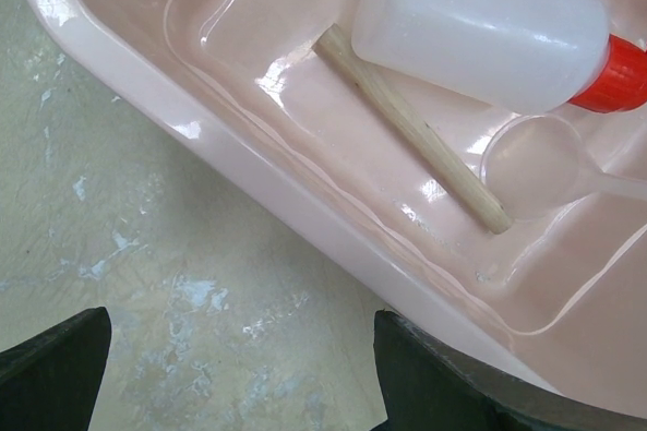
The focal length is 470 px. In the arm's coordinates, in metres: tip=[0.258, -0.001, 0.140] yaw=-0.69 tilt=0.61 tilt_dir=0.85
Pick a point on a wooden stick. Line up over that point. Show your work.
Wooden stick: at (358, 72)
Going straight down, the gripper lands at: (244, 232)
Gap right in the image: about 0.060 m
Gap up in the image: about 0.088 m
Image right, in the arm's axes = (cos(yaw), sin(yaw)) = (cos(-0.69), sin(-0.69)) = (0.771, -0.637)
Image up, in the arm's axes = (-sin(yaw), cos(yaw)) = (0.637, 0.771)
Move = gap right * image right + gap up * image up = 0.060 * (0.771, -0.637) + 0.088 * (0.637, 0.771) = (0.102, 0.030) m
Target = tip + move = (0.258, -0.001) + (0.102, 0.030) = (0.360, 0.029) m
Length of the move = sqrt(0.102^2 + 0.030^2) = 0.106 m
Lined up before moving (within 0.02 m)? 0.106 >= 0.02, so no
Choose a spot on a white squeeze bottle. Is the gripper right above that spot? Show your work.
White squeeze bottle: at (503, 37)
Going straight down, the gripper lands at: (244, 232)
Gap right in the image: about 0.114 m
Gap up in the image: about 0.099 m
Image right, in the arm's axes = (cos(yaw), sin(yaw)) = (cos(-0.69), sin(-0.69)) = (0.771, -0.637)
Image up, in the arm's axes = (-sin(yaw), cos(yaw)) = (0.637, 0.771)
Move = gap right * image right + gap up * image up = 0.114 * (0.771, -0.637) + 0.099 * (0.637, 0.771) = (0.151, 0.004) m
Target = tip + move = (0.258, -0.001) + (0.151, 0.004) = (0.409, 0.003) m
Length of the move = sqrt(0.151^2 + 0.004^2) = 0.151 m
Lined up (within 0.02 m)? 0.151 >= 0.02, so no
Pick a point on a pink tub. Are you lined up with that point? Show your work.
Pink tub: at (576, 298)
Going straight down, the gripper lands at: (244, 232)
Gap right in the image: about 0.183 m
Gap up in the image: about -0.030 m
Image right, in the arm's axes = (cos(yaw), sin(yaw)) = (cos(-0.69), sin(-0.69)) = (0.771, -0.637)
Image up, in the arm's axes = (-sin(yaw), cos(yaw)) = (0.637, 0.771)
Move = gap right * image right + gap up * image up = 0.183 * (0.771, -0.637) + (-0.030) * (0.637, 0.771) = (0.122, -0.140) m
Target = tip + move = (0.258, -0.001) + (0.122, -0.140) = (0.380, -0.141) m
Length of the move = sqrt(0.122^2 + (-0.140)^2) = 0.186 m
Lined up (within 0.02 m)? 0.186 >= 0.02, so no
